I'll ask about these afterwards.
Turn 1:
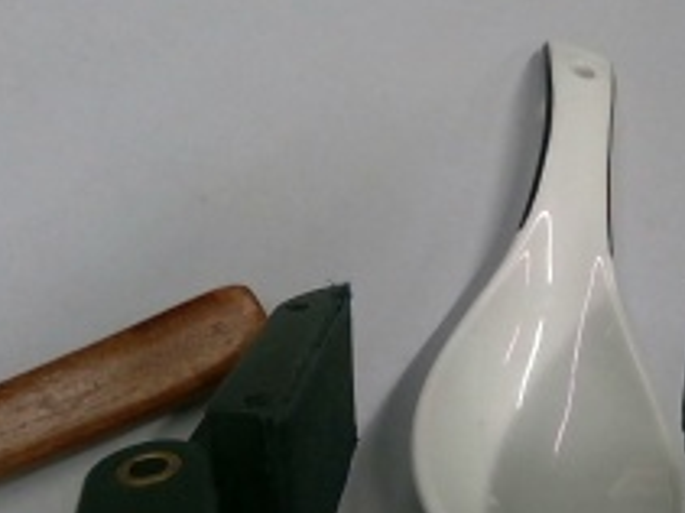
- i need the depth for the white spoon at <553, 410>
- 9.4 cm
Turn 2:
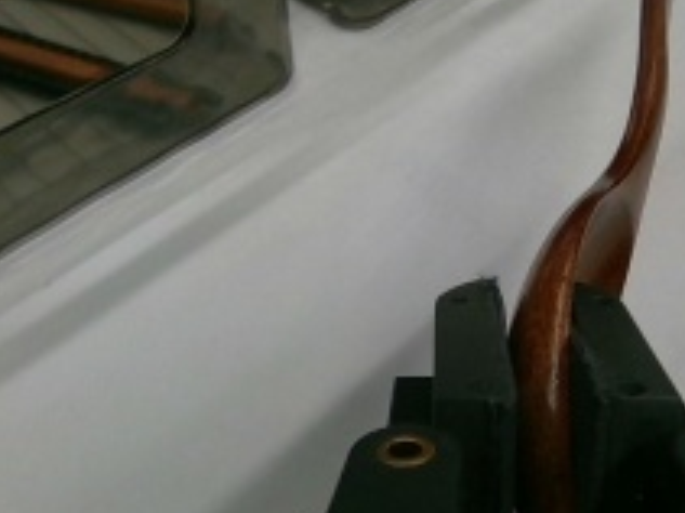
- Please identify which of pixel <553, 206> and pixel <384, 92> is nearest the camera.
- pixel <553, 206>
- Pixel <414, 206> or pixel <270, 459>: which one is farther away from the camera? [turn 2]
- pixel <414, 206>
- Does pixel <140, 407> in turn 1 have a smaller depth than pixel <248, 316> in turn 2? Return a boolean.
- true
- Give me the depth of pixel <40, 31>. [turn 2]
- 24.4 cm
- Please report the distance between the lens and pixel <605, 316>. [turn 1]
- 10.6 cm
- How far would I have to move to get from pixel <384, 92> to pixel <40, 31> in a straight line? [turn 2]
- 11.1 cm
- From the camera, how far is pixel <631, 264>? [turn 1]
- 13.8 cm
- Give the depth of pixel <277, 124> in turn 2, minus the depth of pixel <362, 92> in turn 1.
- 6.1 cm
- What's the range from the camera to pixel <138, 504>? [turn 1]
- 6.2 cm
